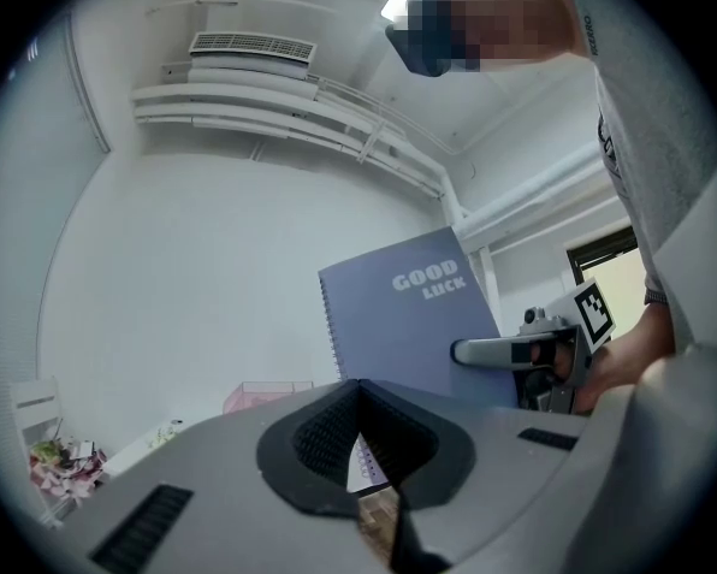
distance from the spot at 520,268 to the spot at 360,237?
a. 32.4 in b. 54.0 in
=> b
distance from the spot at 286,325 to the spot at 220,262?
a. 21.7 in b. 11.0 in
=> a
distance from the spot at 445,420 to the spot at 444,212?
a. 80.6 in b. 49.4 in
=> a
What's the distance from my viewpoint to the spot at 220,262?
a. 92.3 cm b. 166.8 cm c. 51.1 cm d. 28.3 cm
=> a
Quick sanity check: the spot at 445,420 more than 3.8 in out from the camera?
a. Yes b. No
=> b
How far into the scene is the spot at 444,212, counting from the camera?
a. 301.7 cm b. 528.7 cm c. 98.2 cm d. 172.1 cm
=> d
